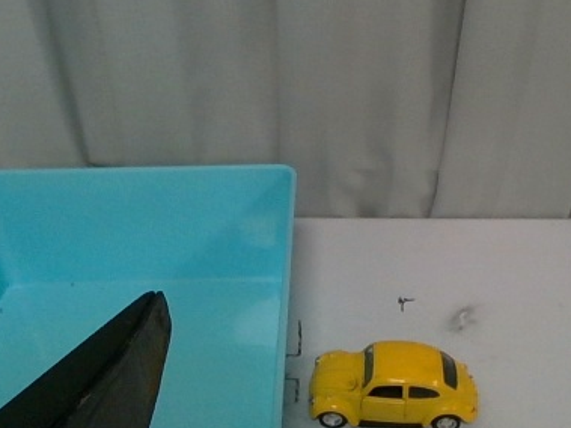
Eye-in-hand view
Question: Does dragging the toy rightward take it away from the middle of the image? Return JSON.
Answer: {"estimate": "yes"}

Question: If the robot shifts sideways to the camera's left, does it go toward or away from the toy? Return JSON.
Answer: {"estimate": "away from"}

